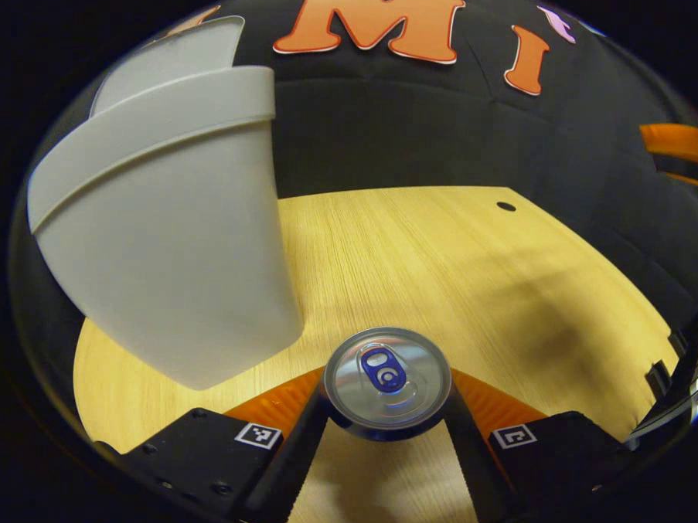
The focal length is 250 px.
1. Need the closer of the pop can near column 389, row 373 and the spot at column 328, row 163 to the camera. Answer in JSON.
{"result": "pop can near column 389, row 373"}
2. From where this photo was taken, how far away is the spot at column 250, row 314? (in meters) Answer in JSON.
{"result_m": 0.221}
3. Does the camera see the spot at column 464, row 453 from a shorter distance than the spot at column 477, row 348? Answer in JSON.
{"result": true}
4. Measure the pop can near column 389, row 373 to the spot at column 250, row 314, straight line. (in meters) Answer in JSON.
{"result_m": 0.160}
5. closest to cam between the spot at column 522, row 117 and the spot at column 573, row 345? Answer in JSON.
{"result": "spot at column 573, row 345"}
